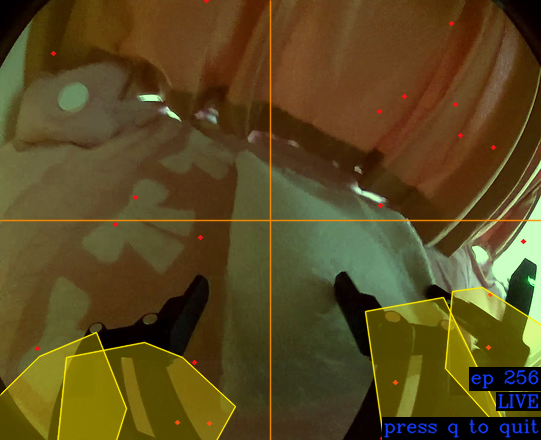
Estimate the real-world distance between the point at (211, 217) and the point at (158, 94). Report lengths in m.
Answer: 0.261 m
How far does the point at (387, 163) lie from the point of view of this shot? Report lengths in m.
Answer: 0.347 m
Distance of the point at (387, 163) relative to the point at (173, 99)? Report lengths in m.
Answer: 0.410 m
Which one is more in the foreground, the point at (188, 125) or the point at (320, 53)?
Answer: the point at (320, 53)
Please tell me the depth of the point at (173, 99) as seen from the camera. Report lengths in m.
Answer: 0.285 m
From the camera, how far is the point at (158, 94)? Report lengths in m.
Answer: 0.280 m
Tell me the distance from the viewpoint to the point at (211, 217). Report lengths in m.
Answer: 0.229 m
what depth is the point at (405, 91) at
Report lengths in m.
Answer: 0.237 m
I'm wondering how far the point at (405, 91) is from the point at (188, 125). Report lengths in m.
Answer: 0.387 m
